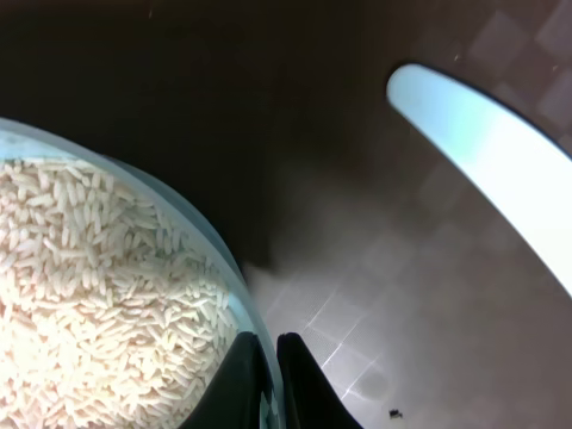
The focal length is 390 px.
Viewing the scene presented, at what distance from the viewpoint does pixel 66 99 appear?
9.8 cm

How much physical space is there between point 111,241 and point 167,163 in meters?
0.026

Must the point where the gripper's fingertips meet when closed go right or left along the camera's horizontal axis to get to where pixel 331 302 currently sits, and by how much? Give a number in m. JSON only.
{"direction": "right", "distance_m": 0.019}

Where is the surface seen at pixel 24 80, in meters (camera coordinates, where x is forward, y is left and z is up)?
(0.097, 0.068, 0.035)

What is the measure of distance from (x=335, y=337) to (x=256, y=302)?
2.7cm

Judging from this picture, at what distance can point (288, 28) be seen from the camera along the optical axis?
0.097 m

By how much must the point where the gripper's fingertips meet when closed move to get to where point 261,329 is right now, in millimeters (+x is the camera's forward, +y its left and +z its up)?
(9, 2, 3)

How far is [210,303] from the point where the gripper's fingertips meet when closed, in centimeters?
2.1

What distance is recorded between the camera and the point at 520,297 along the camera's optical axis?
0.121 m

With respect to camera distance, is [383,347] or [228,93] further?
[383,347]

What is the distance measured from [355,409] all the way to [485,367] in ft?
0.145

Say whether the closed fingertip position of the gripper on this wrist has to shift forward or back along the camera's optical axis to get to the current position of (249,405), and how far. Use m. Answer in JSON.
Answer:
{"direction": "back", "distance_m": 0.034}

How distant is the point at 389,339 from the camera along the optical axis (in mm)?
122

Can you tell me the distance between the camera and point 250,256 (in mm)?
113

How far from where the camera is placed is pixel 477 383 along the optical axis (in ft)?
0.421

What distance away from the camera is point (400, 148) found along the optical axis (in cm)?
10.7

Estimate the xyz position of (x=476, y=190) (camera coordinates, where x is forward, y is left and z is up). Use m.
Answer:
(0.111, -0.053, 0.007)

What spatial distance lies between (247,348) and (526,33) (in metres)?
0.104

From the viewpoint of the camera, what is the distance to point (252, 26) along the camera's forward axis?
0.097 meters

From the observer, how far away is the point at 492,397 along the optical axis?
13.0cm

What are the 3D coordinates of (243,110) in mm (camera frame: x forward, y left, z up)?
(102, 11, 27)

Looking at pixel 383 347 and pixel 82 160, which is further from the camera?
pixel 383 347

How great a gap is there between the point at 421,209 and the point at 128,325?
89mm
